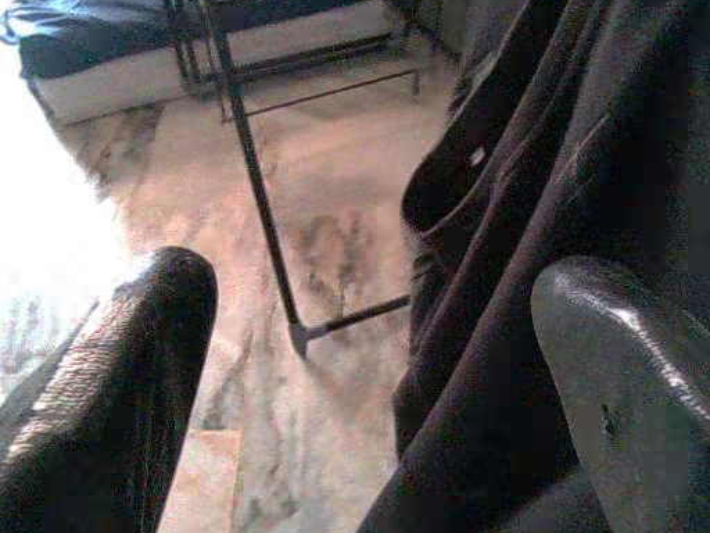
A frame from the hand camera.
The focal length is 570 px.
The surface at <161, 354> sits 0.072 metres from the camera.
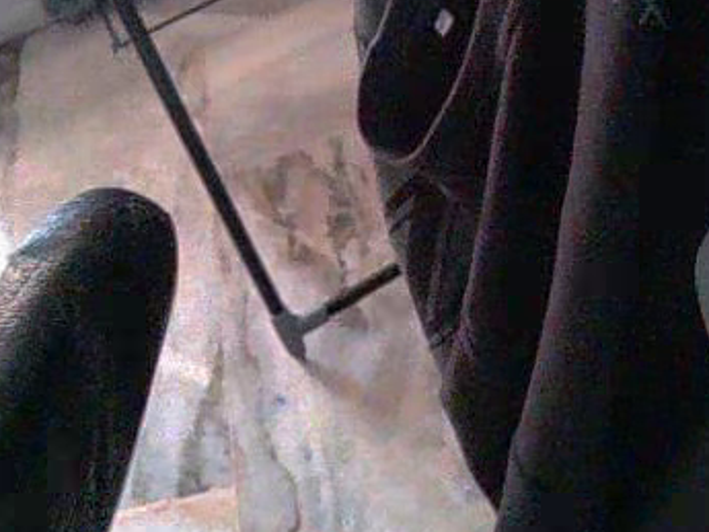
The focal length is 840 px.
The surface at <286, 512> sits 0.826 metres from the camera.
